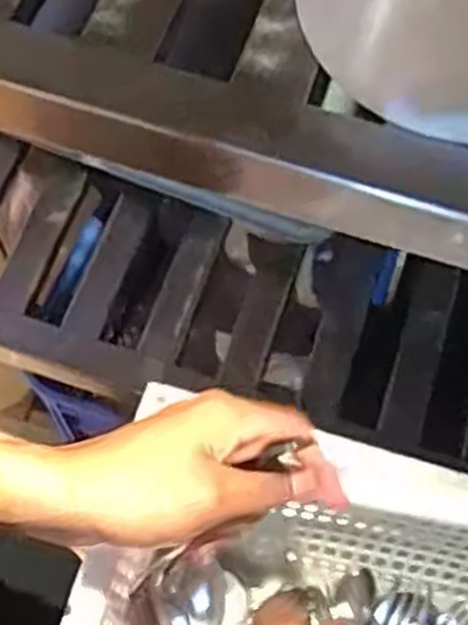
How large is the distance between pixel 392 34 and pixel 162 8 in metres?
0.121

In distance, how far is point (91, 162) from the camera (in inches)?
35.33

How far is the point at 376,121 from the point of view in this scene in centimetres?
43.4

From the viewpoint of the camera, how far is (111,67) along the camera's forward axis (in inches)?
17.19

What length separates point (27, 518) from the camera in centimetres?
38.6

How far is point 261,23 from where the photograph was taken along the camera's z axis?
1.476 ft

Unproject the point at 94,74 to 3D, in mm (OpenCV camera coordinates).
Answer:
(-71, -119, 433)

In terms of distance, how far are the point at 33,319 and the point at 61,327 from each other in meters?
0.028

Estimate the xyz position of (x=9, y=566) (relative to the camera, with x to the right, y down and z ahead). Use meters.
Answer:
(-0.183, 0.207, 0.676)

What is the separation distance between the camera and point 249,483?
0.415 metres

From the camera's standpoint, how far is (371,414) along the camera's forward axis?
0.777 m

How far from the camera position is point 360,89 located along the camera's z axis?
0.435 meters

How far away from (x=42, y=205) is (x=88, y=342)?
0.166 metres

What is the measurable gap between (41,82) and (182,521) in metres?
0.227

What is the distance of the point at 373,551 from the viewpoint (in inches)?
22.58

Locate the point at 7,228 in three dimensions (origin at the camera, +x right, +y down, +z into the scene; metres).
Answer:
(-0.286, -0.104, 1.063)

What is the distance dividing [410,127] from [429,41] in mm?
40

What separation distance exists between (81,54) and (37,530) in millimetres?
237
